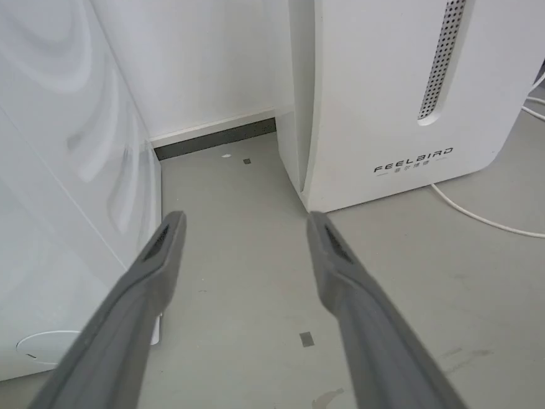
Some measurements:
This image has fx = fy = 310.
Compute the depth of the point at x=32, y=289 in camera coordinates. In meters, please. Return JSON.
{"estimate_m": 0.286}

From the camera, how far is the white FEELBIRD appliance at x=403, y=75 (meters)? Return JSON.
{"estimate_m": 0.415}

